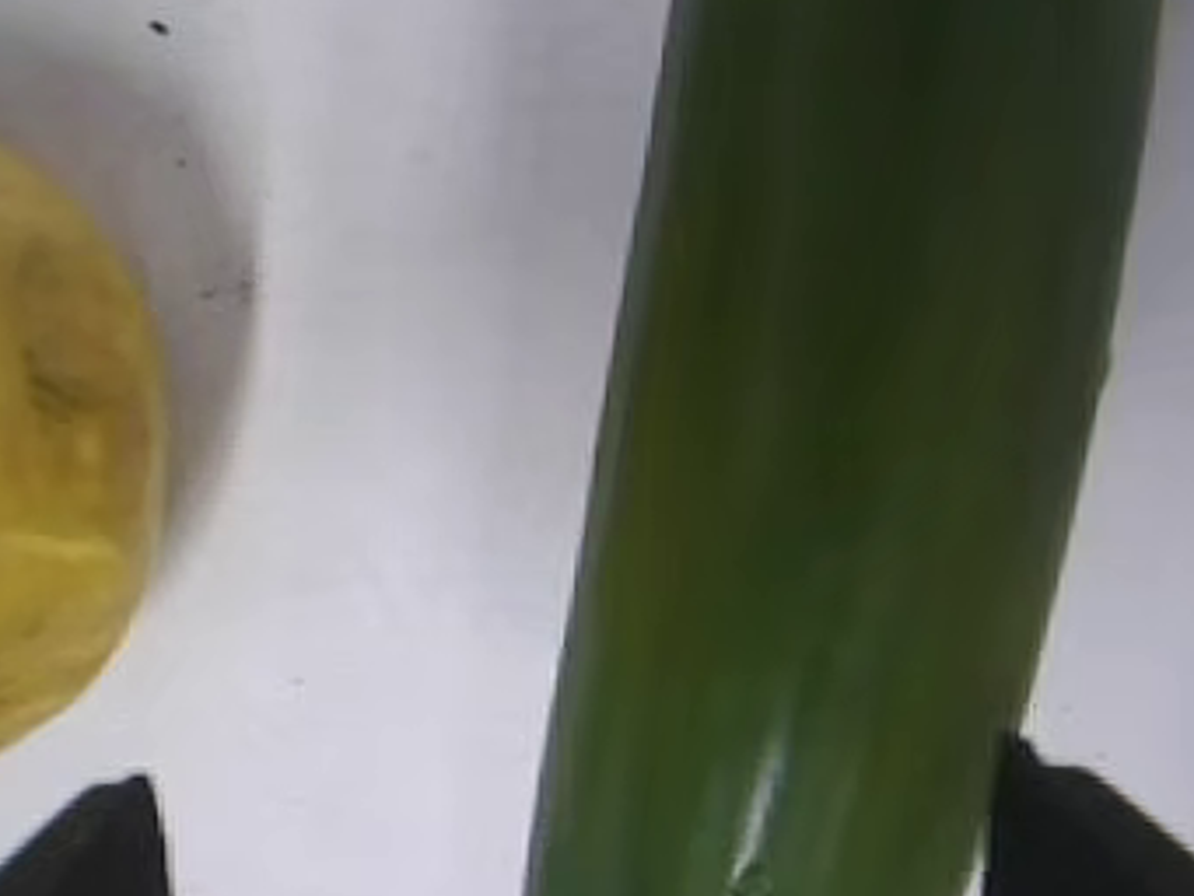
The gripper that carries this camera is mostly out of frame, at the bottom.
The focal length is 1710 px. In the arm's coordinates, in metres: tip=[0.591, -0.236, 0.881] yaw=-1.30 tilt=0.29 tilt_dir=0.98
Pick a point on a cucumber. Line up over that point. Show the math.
Cucumber: pixel (849, 488)
Where the gripper would land: (657, 692)
Error right in the image ≈ 0.017 m
Error up in the image ≈ 0.021 m
Image right, in the arm's axes = (cos(yaw), sin(yaw)) = (cos(-1.30), sin(-1.30)) = (0.267, -0.964)
Image up, in the arm's axes = (-sin(yaw), cos(yaw)) = (0.964, 0.267)
Move = error right × image right + error up × image up = 0.017 × (0.267, -0.964) + 0.021 × (0.964, 0.267) = (0.025, -0.011) m
Target = tip + move = (0.591, -0.236) + (0.025, -0.011) = (0.616, -0.247) m
Distance to move = √(0.025² + (-0.011)²) = 0.027 m
Lined up before moving (within 0.02 m)? 0.027 ≥ 0.02, so no
